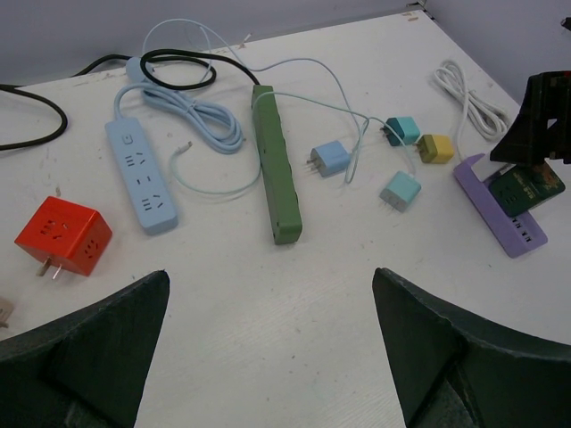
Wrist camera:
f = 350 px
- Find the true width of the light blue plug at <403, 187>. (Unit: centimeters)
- 4.1 cm
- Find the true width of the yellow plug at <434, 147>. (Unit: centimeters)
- 5.3 cm
